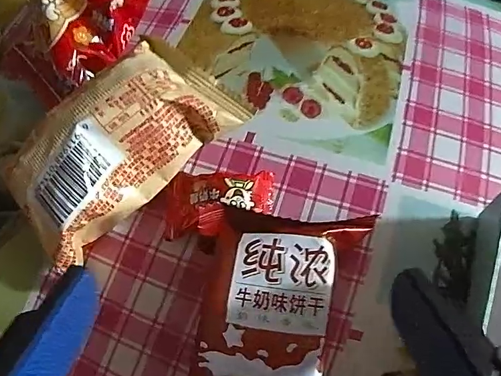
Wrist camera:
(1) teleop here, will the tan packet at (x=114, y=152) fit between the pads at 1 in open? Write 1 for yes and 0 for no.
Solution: 0
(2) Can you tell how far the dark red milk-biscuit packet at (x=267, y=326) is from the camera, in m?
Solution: 0.117 m.
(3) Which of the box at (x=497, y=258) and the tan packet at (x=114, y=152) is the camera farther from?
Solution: The tan packet.
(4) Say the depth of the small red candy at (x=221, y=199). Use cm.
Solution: 14.8 cm.
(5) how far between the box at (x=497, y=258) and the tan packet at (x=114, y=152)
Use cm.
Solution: 13.6 cm.
